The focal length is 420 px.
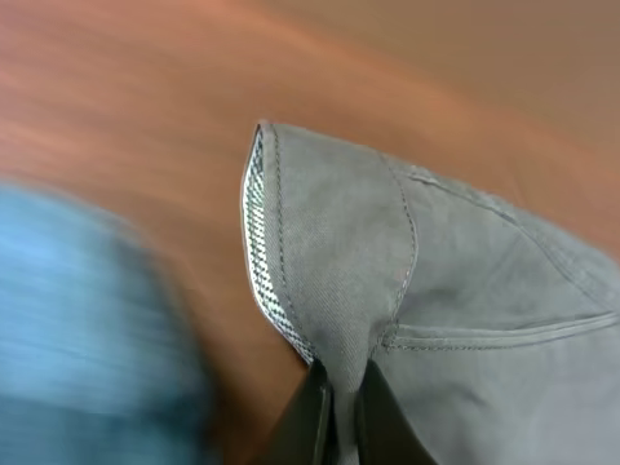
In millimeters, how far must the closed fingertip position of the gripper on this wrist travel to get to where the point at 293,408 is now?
27

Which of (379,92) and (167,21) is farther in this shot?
(379,92)

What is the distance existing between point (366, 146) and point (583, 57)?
0.138 m

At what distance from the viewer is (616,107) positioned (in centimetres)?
24.9

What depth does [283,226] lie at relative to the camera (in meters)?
0.160

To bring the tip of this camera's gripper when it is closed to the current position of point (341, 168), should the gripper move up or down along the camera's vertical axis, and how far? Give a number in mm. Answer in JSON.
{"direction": "up", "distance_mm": 63}

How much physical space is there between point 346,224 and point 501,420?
4.18 inches

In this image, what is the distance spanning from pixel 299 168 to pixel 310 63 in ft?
0.214

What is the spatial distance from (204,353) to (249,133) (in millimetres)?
90

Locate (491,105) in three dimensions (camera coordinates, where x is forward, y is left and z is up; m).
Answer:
(0.253, -0.114, 0.080)

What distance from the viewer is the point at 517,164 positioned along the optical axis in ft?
0.783

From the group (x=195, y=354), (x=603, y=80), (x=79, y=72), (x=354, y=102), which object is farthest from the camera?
(x=603, y=80)

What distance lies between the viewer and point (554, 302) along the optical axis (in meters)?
0.205

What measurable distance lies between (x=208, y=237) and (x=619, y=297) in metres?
0.229

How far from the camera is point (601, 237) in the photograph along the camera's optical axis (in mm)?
241

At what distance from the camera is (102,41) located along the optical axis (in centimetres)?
17.1

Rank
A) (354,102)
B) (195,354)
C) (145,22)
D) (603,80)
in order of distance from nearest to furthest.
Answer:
(195,354)
(145,22)
(354,102)
(603,80)

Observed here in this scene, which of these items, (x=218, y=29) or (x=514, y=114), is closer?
(x=218, y=29)

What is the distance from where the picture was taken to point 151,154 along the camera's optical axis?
15.8 centimetres

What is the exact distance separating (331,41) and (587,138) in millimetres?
194

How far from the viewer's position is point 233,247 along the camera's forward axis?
0.154m

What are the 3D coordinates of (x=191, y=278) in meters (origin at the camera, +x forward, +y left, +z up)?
(0.144, 0.039, -0.015)

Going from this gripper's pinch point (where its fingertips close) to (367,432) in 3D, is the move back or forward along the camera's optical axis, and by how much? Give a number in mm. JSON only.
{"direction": "back", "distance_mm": 32}

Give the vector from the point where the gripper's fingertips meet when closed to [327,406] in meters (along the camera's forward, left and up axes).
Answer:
(-0.022, 0.005, 0.004)

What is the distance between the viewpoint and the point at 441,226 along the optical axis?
0.197 metres

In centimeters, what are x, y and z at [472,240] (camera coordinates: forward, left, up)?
(20.0, -8.0, -0.4)

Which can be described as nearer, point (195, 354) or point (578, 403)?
point (195, 354)
